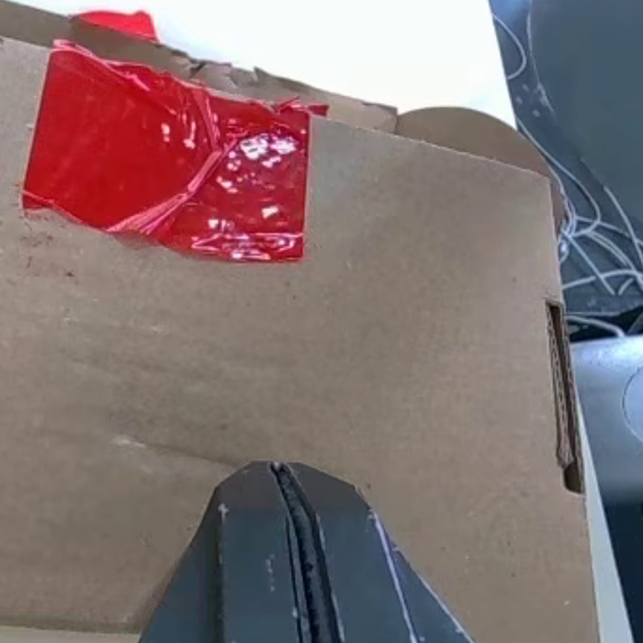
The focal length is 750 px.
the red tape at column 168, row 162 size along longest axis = 43 mm
